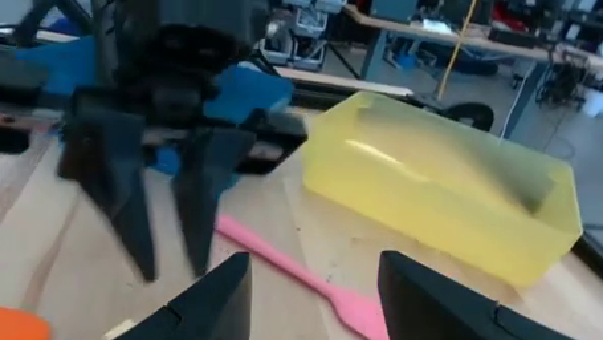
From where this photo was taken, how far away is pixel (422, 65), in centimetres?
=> Pixel (422, 65) sits about 361.4 centimetres away.
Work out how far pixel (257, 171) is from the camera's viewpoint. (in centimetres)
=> Its depth is about 30.0 centimetres.
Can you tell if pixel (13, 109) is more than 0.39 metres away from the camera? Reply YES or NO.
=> NO
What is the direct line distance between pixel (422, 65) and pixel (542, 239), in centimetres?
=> roughly 346.5 centimetres
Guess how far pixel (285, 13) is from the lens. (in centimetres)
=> About 219.5 centimetres from the camera.
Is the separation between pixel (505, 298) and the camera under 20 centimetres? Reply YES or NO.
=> NO
